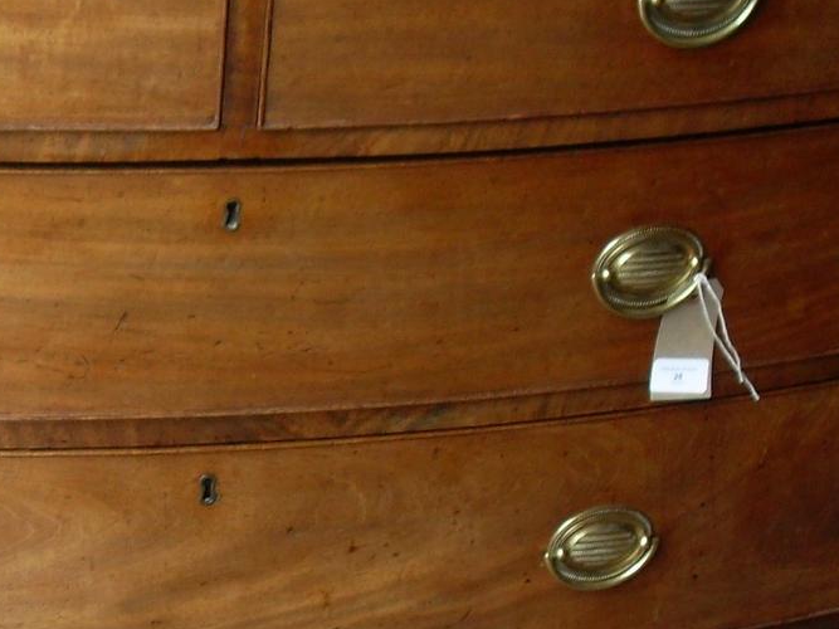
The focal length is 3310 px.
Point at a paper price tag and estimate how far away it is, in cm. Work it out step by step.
Pixel: (683, 355)
Edge pixels: (677, 400), (696, 291)
Size in the image = √((696 - 677)² + (400 - 291)²) = 111 px
True size ≈ 7.0 cm
Distance = focal length · true size / size in the image = 3310 · 7.0 / 111 = 208.7 cm
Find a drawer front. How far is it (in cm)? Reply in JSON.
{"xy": [144, 276], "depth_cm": 197.9}
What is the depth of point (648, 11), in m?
1.95
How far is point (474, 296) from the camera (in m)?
2.03
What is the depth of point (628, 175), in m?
2.01
